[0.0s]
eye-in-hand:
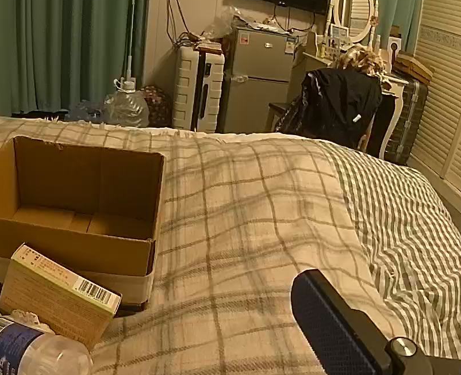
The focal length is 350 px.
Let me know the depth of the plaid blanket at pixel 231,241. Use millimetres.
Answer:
~438 mm
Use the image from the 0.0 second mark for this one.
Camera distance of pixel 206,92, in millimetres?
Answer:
~2090 mm
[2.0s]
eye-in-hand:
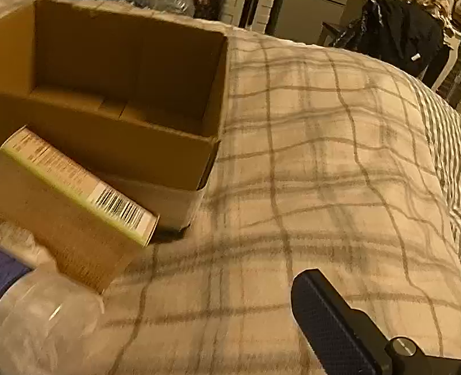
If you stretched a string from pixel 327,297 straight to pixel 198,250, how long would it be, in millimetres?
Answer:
~160 mm
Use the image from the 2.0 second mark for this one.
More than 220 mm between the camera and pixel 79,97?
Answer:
Yes
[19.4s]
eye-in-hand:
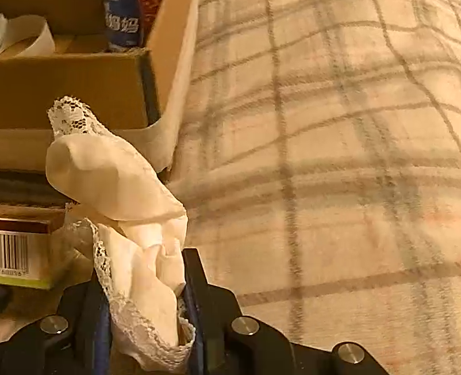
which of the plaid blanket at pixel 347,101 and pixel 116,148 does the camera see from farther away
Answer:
The plaid blanket at pixel 347,101
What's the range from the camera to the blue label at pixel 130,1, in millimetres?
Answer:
~217 mm
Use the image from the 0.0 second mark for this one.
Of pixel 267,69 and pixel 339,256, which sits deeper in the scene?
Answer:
Pixel 267,69
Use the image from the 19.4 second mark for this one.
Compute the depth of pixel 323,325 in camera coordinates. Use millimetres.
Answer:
~101 mm
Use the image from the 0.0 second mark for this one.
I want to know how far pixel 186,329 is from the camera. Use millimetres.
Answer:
~286 mm
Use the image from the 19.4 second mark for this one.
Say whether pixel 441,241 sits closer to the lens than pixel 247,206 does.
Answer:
Yes
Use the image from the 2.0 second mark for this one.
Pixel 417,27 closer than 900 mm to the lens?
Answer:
No
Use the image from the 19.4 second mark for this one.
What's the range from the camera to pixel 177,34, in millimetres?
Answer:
~186 mm
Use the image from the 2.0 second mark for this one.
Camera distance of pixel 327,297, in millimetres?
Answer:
~93 mm
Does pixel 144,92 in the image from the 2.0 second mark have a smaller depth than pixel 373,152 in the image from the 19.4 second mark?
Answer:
No
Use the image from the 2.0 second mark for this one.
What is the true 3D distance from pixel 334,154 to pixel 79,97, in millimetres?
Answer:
~283 mm
